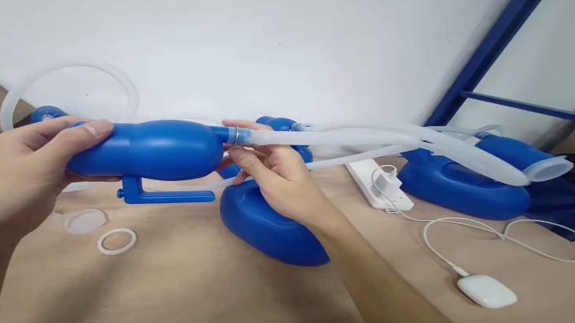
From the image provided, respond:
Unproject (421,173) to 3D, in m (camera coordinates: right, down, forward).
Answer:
(0.280, 0.032, 0.637)

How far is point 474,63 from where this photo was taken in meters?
0.70

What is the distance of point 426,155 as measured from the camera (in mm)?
629

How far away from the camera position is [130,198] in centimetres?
18.4

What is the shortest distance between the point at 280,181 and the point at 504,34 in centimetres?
74.5

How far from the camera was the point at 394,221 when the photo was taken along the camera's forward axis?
21.52 inches

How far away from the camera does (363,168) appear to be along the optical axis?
2.258ft

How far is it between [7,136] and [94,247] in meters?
0.29

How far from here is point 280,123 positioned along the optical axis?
1.666ft

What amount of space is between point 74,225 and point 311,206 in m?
0.41

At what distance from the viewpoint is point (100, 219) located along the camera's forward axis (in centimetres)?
37.4

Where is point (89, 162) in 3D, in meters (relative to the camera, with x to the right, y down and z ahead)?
(-0.140, 0.002, 0.146)

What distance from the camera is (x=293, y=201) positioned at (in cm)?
23.4

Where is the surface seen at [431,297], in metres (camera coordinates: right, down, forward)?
(0.185, 0.243, 0.407)

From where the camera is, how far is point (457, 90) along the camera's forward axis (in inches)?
29.30

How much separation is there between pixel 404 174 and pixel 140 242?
1.938 ft
